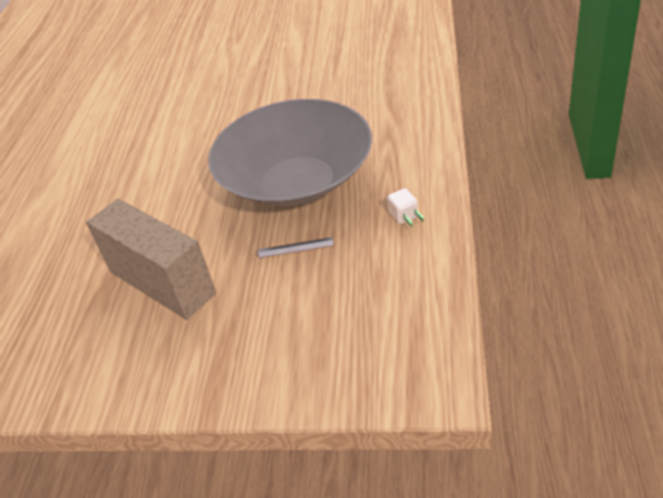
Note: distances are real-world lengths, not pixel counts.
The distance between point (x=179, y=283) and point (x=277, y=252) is 11 cm.
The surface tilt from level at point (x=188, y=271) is 90 deg.
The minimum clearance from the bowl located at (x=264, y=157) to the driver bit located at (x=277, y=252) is 4 cm.
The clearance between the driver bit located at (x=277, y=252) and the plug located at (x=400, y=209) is 7 cm.
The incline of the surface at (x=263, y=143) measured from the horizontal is 43 deg.
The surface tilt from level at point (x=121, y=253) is 90 deg.
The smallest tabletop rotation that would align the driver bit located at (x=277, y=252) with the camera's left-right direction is 6 deg.
